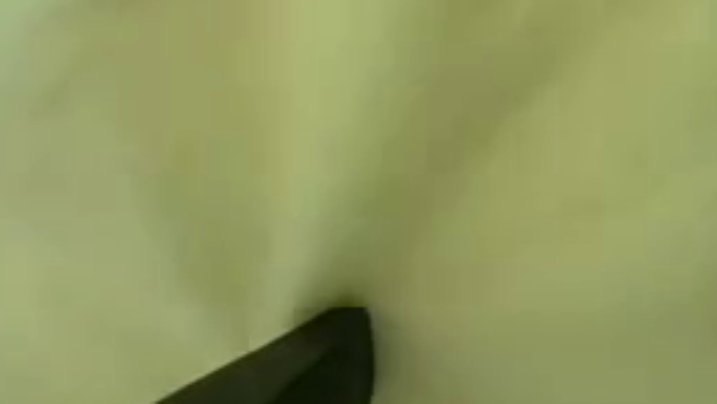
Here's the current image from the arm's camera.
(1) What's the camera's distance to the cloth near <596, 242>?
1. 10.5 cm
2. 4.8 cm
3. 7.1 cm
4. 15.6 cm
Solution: 1
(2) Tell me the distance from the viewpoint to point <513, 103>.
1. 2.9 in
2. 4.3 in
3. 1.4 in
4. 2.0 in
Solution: 2
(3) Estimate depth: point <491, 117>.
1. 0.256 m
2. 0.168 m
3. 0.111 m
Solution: 3
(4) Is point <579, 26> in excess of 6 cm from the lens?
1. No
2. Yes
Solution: 2
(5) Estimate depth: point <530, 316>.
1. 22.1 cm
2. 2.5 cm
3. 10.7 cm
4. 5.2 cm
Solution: 3
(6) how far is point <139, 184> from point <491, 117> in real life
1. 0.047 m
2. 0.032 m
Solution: 1
